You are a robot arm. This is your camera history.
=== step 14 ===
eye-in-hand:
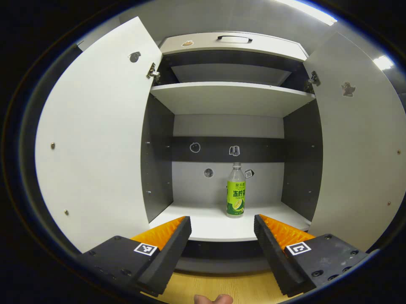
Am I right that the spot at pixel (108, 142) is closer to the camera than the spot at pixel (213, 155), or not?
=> yes
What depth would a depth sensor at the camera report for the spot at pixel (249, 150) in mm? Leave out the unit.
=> 548
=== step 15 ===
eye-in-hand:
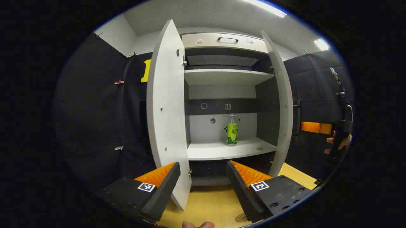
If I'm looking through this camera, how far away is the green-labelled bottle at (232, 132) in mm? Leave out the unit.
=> 563
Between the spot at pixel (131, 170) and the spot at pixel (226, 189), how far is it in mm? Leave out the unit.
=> 930
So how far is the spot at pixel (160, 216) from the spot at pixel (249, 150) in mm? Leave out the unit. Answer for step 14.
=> 458
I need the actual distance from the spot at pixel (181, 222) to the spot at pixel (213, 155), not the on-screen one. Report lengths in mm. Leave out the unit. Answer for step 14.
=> 447
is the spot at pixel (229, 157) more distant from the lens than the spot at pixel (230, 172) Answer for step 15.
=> yes
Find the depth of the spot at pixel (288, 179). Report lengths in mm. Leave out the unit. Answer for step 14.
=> 467
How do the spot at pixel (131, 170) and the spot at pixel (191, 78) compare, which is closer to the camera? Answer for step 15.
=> spot at pixel (191, 78)
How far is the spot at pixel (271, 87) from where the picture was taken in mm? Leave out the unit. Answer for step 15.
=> 464
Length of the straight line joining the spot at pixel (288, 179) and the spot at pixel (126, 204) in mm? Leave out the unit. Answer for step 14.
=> 568
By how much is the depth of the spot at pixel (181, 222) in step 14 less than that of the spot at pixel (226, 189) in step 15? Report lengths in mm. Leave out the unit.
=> 338
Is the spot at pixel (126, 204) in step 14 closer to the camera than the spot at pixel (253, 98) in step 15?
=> yes
